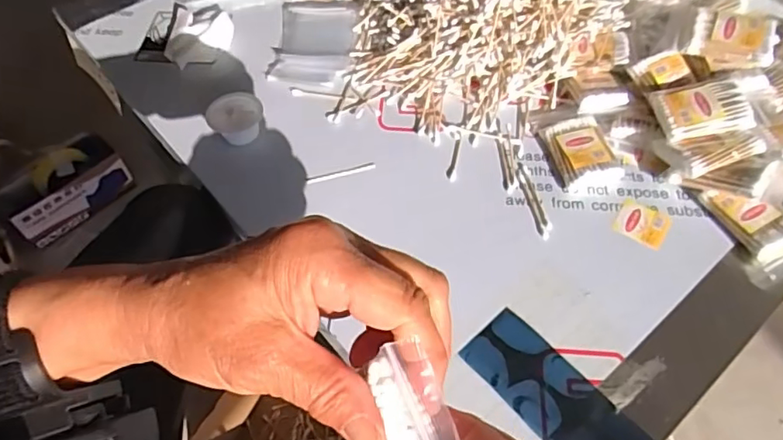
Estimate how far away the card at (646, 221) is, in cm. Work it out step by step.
Edges: (618, 210), (666, 234)
Actual span ≈ 4.9 cm
Span in pixels = √((666 - 618)² + (234 - 210)²) = 54 px
Focal length ≈ 570 px
Depth = focal length × actual span / span in pixels = 570 × 4.9 / 54 = 51.7 cm
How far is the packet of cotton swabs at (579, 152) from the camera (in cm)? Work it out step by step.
Edges: (581, 117), (606, 176)
Actual span ≈ 6.2 cm
Span in pixels = √((606 - 581)² + (176 - 117)²) = 64 px
Depth = focal length × actual span / span in pixels = 570 × 6.2 / 64 = 55.2 cm
